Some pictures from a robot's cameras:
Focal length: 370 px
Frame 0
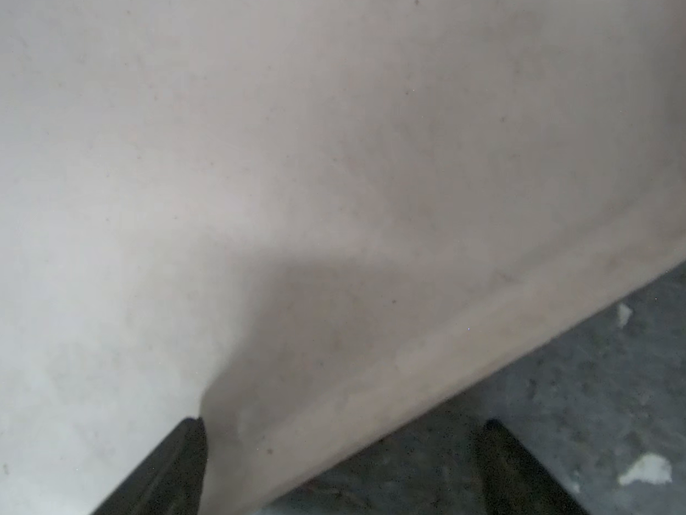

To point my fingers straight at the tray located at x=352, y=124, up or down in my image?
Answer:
up
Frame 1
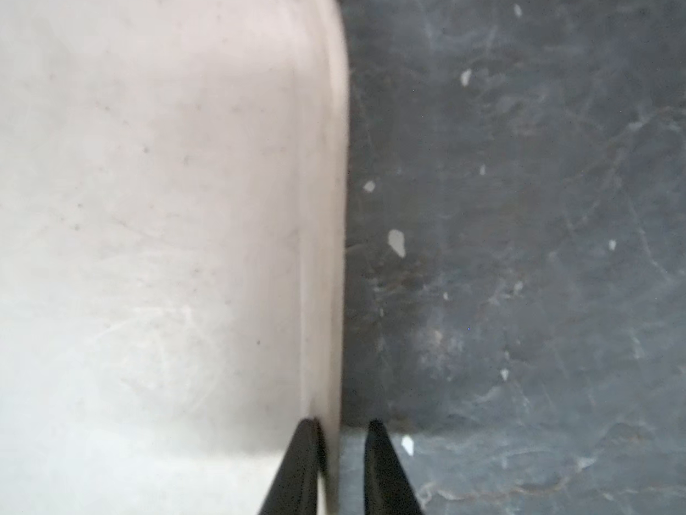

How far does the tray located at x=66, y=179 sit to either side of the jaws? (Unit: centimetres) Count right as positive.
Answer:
-6.1
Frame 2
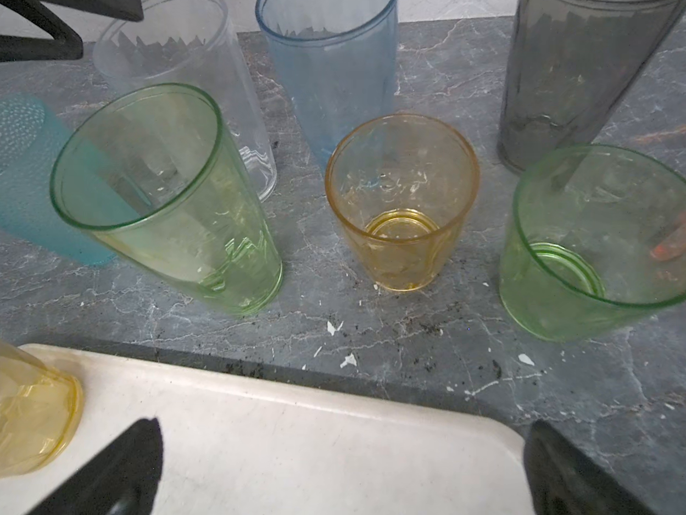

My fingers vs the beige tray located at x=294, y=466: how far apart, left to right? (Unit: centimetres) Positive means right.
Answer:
-3.2
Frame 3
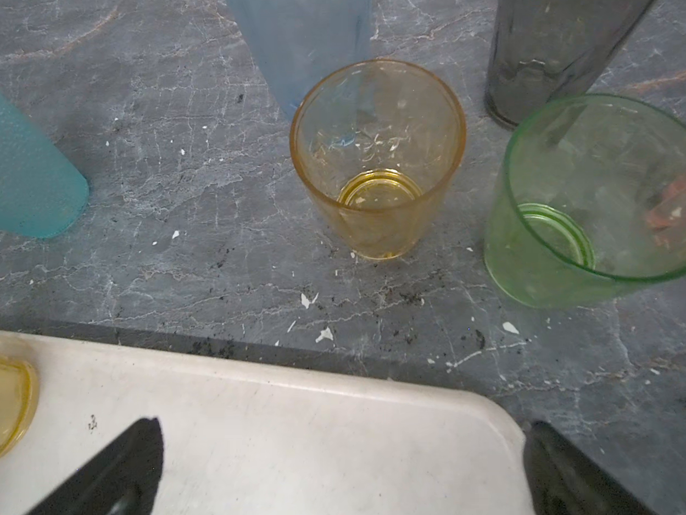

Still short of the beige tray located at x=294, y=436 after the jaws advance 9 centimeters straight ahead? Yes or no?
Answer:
no
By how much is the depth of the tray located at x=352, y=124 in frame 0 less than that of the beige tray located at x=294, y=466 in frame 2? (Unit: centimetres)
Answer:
12.6
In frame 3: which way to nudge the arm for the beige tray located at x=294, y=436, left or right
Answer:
left
